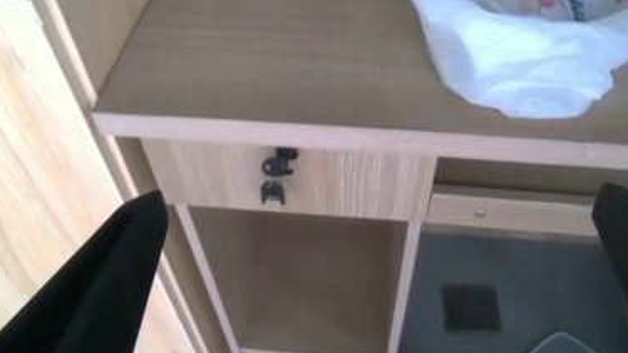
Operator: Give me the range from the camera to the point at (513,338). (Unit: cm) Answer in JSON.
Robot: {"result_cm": 107.3}
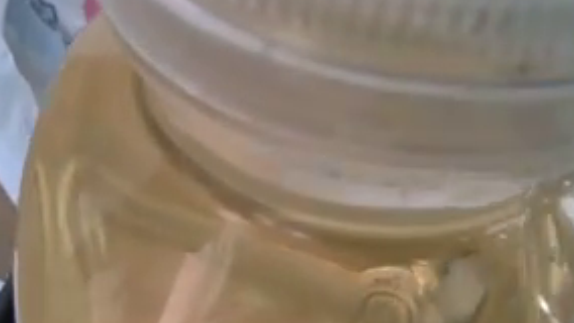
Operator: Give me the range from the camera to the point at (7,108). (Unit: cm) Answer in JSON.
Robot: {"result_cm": 20.0}
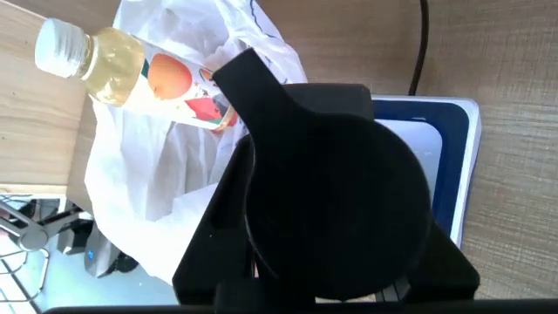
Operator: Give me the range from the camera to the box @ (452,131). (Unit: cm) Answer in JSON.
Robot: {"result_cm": 14.7}
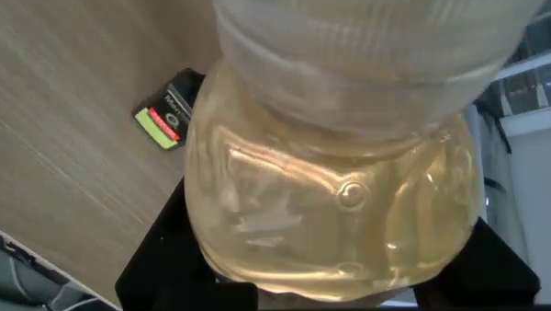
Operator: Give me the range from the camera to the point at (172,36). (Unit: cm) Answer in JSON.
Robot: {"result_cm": 40.9}
